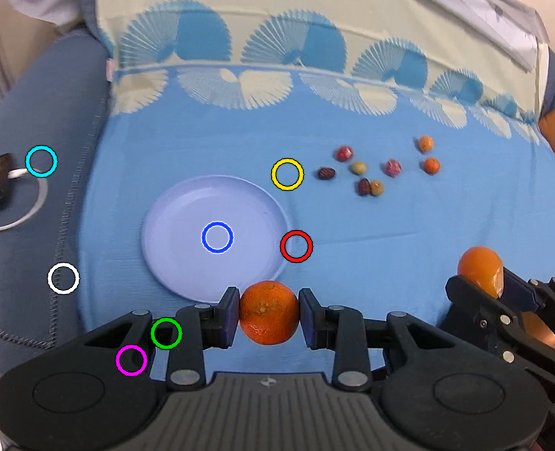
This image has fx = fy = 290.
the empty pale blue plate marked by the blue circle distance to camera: 0.389 m
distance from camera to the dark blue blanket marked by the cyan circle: 0.270 m
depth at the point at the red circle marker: 0.409 m
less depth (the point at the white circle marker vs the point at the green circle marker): the point at the green circle marker
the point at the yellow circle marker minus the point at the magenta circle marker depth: 0.420 m
